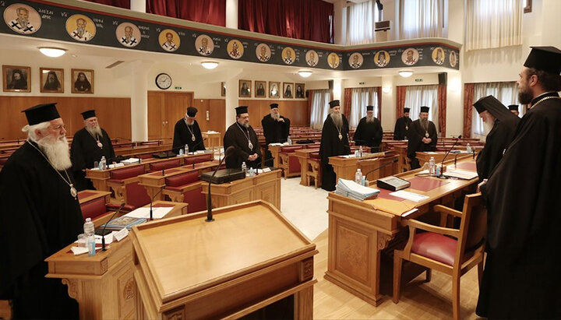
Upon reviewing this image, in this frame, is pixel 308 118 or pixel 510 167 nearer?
pixel 510 167

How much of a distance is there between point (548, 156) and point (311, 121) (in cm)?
1687

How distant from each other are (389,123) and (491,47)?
15.0 feet

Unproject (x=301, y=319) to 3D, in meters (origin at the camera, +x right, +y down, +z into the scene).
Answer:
(0.11, 0.82, 1.84)

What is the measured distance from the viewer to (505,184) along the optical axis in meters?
2.50

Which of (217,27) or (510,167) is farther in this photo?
(217,27)

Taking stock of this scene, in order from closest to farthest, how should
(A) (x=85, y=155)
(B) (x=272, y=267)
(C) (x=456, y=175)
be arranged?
(B) (x=272, y=267)
(C) (x=456, y=175)
(A) (x=85, y=155)

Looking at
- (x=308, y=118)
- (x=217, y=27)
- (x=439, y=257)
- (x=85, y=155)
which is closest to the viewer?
(x=439, y=257)

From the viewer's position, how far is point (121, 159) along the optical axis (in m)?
6.82

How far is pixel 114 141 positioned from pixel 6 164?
33.2 ft

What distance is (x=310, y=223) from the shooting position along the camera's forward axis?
5891mm

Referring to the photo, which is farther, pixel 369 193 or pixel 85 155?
pixel 85 155

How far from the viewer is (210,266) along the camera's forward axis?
60.9 inches

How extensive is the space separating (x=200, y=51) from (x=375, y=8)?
9647 millimetres

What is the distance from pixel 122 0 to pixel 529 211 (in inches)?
476

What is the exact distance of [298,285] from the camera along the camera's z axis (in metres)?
1.77

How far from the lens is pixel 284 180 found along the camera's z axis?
31.1 feet

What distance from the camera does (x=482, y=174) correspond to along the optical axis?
4.45 m

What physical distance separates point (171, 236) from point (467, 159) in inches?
248

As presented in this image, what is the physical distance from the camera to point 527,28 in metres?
11.2

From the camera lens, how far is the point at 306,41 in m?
11.4

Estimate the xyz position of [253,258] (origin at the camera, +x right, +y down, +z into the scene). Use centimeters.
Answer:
(-12, 45, 165)

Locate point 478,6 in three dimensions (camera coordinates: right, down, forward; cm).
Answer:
(675, -525, 1225)
